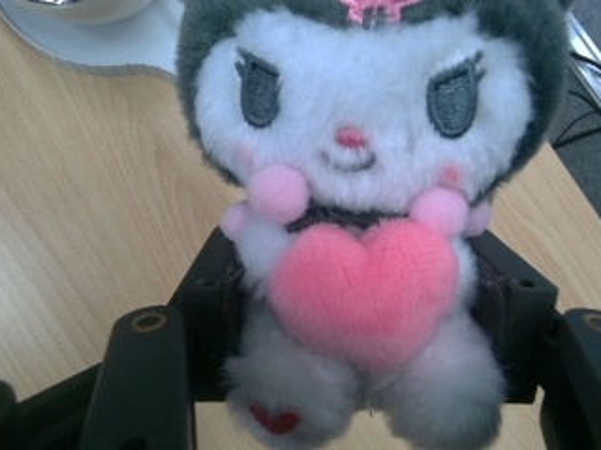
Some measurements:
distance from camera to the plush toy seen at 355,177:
7.4 centimetres
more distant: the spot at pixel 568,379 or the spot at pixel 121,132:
the spot at pixel 121,132
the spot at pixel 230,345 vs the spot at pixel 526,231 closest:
the spot at pixel 230,345
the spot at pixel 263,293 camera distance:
8.1 centimetres
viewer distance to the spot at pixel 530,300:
7.3 centimetres
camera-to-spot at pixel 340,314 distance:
6.9 centimetres
